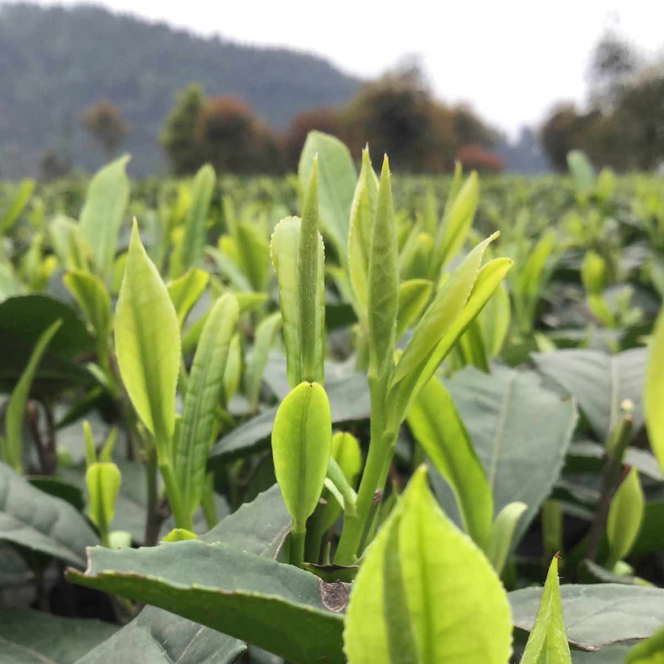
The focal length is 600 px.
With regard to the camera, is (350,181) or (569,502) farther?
(569,502)

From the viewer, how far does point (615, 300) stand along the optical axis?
1500 mm

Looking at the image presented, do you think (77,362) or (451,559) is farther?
(77,362)

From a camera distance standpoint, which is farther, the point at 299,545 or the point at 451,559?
the point at 299,545

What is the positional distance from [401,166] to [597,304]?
39290 mm

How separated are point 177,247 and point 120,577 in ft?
2.50

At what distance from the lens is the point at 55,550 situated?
56 centimetres

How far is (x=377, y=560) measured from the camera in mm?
223

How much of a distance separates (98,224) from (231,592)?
79 cm

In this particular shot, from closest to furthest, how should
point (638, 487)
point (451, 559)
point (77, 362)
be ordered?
point (451, 559) < point (638, 487) < point (77, 362)

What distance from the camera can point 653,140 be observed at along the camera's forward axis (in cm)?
1969

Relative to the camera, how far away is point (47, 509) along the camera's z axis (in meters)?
0.61

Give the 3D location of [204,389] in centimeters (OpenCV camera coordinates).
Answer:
(-11, 5, 50)

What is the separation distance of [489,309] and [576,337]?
1.39 feet

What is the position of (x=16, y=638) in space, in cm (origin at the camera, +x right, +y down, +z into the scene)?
(-28, 28, 54)

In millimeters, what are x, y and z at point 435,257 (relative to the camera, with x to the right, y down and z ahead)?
(129, -93, 752)

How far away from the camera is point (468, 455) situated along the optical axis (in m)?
0.50

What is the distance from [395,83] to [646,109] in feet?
71.3

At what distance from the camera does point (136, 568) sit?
0.97 ft

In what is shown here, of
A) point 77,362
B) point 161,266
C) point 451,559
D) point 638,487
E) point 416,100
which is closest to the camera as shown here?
point 451,559

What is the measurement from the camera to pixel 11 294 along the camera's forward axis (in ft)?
3.12

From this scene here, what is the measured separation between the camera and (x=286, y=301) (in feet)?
1.27

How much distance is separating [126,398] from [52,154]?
1860 inches
